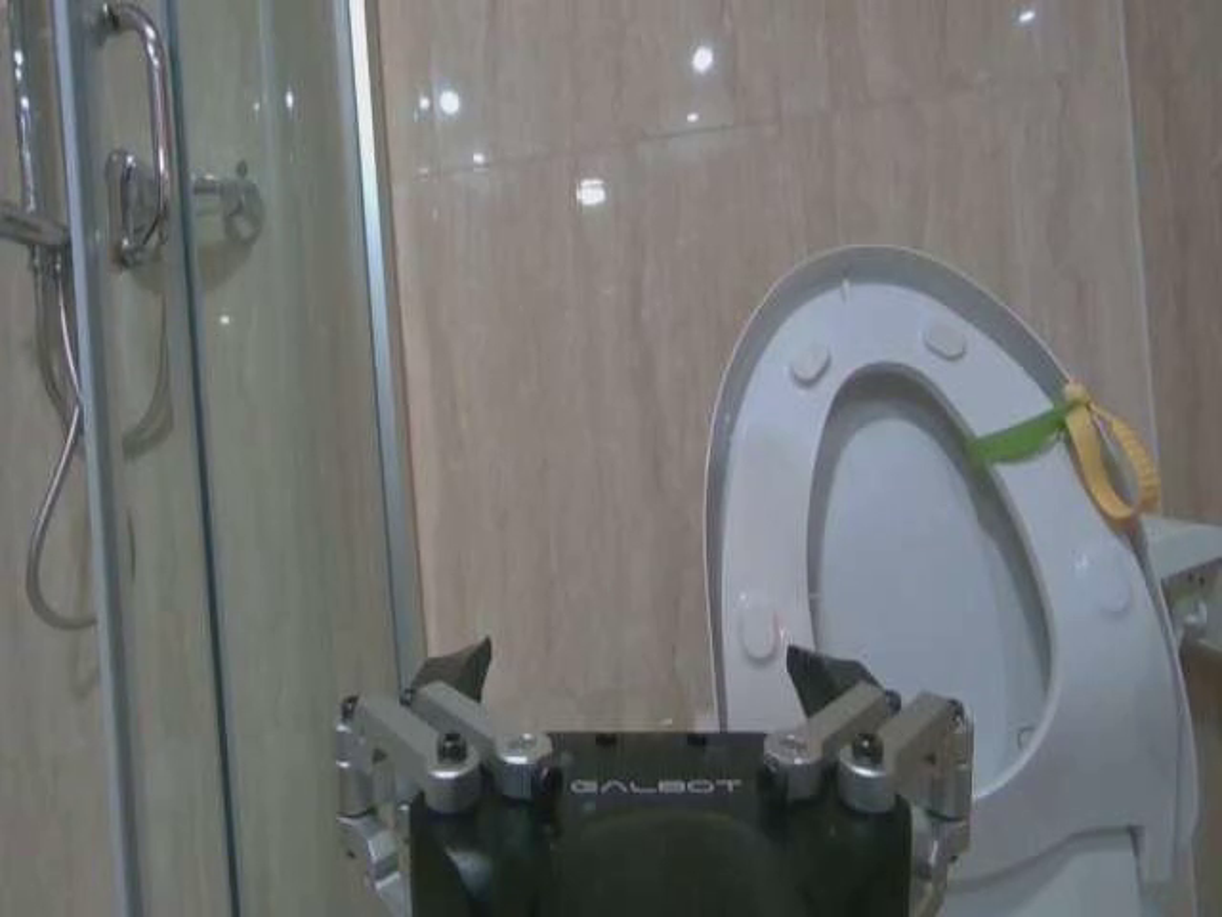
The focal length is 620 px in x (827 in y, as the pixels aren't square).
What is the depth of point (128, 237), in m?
0.469
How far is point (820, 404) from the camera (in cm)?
57.8
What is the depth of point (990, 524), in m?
0.574
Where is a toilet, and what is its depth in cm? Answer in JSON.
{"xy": [982, 587], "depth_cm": 57.4}
